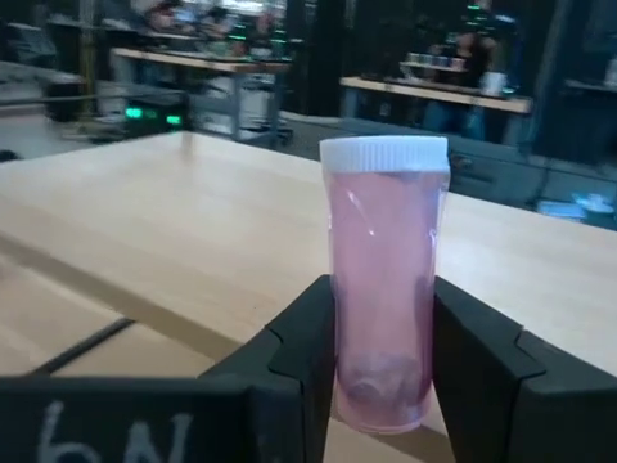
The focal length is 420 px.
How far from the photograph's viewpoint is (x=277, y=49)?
371.7cm

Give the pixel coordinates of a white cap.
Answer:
[386,156]

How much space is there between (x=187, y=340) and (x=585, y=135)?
11.373 ft

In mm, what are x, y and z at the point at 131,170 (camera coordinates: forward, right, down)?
(265, -109, -38)

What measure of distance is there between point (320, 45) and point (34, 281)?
13.963 ft

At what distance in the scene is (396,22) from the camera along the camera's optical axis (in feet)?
9.946

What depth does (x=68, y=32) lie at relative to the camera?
3.948 meters

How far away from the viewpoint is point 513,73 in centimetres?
280.0

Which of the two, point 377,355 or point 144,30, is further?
point 144,30

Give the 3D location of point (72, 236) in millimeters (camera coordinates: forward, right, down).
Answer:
(179, -98, 2)

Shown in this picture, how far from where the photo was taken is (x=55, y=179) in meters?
0.240

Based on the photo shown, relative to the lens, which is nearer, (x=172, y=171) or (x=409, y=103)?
(x=172, y=171)

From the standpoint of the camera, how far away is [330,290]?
3.84 inches

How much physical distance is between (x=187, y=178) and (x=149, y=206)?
0.049 metres

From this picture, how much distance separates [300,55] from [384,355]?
4.575 meters

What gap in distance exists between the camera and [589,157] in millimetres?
2909

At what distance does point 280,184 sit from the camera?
0.260 m
